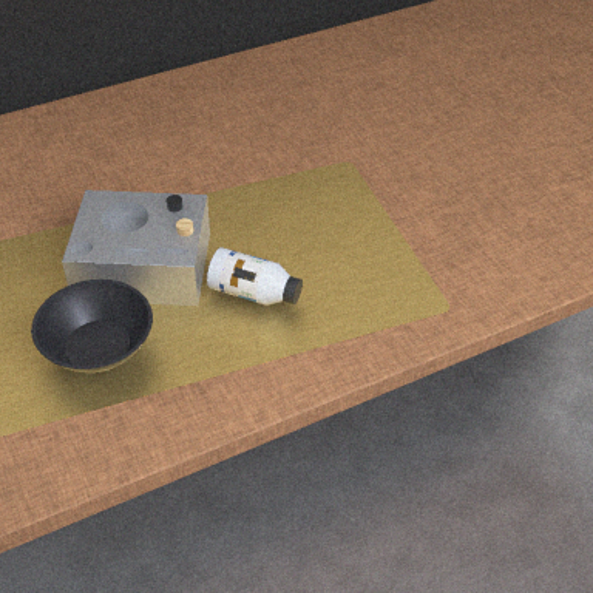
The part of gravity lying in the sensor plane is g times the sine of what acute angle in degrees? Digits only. 44
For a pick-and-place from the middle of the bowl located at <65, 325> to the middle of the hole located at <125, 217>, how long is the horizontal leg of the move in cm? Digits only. 14.7
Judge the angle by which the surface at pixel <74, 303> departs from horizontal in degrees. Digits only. 56
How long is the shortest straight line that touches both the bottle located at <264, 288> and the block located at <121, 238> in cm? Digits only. 1.0
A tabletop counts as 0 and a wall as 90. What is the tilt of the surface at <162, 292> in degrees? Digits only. 90
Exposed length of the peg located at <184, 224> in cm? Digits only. 1.0
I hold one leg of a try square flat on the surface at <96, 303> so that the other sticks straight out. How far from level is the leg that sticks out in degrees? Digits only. 36
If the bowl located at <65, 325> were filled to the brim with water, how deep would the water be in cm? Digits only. 3.6
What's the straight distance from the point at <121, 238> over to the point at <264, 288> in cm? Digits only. 17.3
